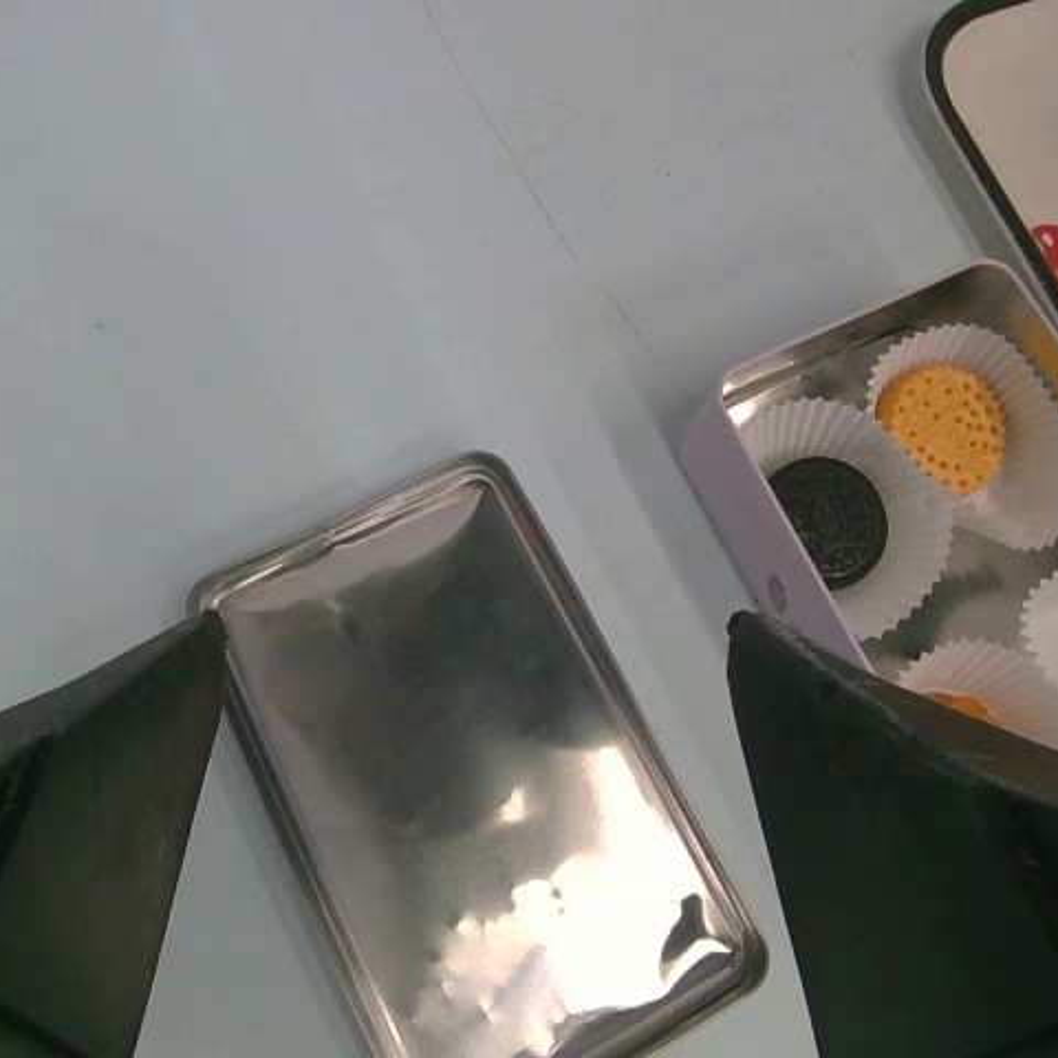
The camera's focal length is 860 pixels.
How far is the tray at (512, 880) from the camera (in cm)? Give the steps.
Physical size ≈ 12.1 cm
Opposite edges: (299, 875), (638, 714)
Apparent size = √((638 - 299)² + (875 - 714)²) = 375 px
Depth = focal length × physical size / apparent size = 860 × 12.1 / 375 = 27.7 cm
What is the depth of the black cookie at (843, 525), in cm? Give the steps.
Physical size ≈ 4.4 cm
Opposite edges: (807, 459), (870, 572)
Apparent size = √((870 - 807)² + (572 - 459)²) = 129 px
Depth = focal length × physical size / apparent size = 860 × 4.4 / 129 = 29.3 cm
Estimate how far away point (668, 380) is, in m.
0.321
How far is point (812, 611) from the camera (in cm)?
26.2
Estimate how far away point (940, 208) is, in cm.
34.5
